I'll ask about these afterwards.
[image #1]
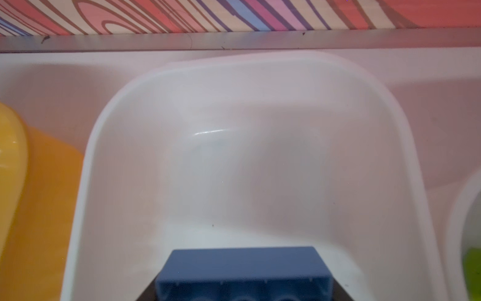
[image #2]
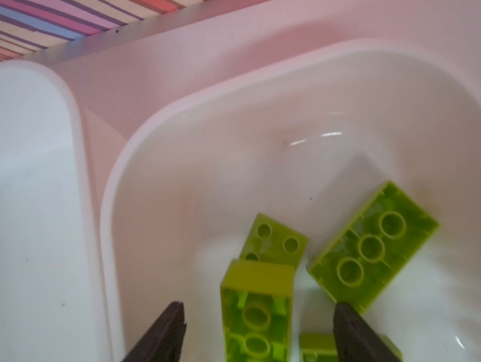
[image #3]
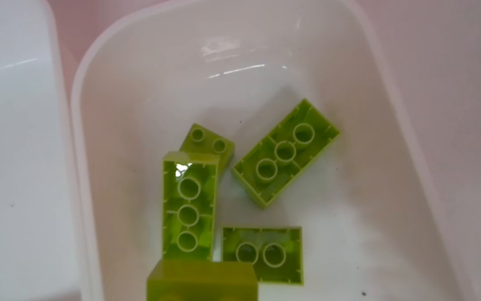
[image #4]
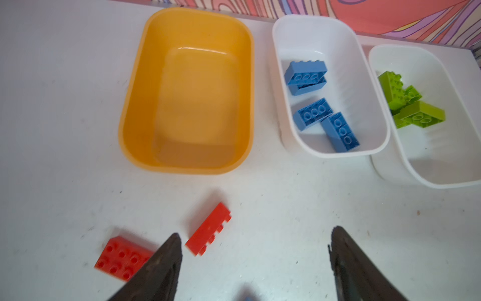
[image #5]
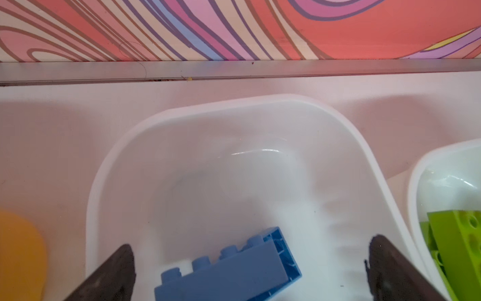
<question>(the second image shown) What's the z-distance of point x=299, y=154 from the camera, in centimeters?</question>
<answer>15.4 cm</answer>
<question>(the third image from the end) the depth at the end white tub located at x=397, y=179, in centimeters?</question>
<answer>16.3 cm</answer>
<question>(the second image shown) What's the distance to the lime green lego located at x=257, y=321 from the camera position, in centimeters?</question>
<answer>10.8 cm</answer>
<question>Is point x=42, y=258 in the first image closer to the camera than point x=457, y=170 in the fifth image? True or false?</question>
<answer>true</answer>
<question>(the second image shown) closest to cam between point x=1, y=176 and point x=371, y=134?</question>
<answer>point x=371, y=134</answer>
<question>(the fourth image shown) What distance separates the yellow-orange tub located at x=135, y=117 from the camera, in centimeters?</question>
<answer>22.5 cm</answer>
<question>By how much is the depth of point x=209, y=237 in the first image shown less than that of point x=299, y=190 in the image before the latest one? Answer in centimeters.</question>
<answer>12.6 cm</answer>
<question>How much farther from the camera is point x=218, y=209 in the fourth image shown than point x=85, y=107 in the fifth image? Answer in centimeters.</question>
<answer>3.3 cm</answer>
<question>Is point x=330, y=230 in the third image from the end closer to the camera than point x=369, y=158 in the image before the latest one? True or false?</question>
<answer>true</answer>
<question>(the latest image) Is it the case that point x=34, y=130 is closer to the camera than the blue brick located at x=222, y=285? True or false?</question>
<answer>false</answer>
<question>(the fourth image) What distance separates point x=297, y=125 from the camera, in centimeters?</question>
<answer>30.2 cm</answer>
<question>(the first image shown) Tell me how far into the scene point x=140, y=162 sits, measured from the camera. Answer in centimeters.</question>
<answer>14.0 cm</answer>
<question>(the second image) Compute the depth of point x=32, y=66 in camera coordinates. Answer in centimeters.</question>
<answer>13.0 cm</answer>
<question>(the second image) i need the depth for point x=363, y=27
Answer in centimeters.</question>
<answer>16.7 cm</answer>
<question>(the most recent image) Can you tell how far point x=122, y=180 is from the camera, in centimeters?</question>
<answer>12.4 cm</answer>
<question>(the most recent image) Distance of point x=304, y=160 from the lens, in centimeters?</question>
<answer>19.7 cm</answer>
